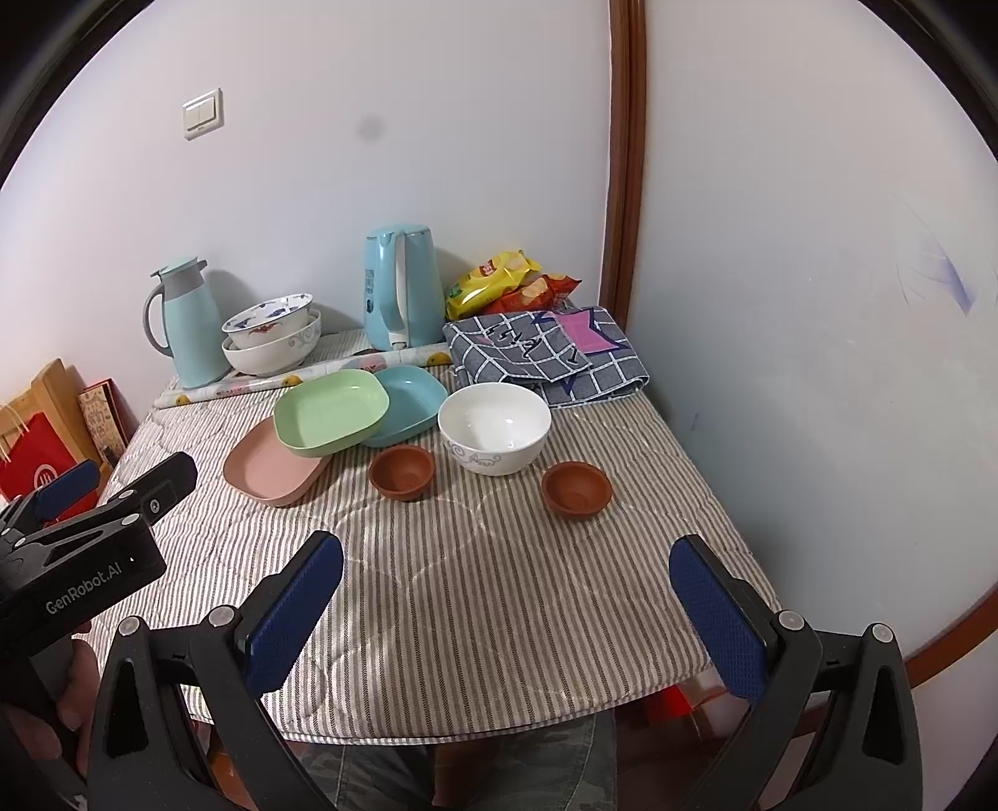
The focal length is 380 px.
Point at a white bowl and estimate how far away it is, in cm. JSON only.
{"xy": [493, 426], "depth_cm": 45.4}
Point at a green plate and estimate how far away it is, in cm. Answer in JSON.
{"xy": [334, 412], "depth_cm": 45.3}
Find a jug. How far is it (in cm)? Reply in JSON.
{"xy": [403, 291], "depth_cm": 55.5}
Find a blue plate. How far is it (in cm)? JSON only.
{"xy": [417, 395], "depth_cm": 52.2}
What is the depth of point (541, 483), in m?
0.380
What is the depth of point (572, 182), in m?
0.640
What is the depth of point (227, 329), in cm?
53.6
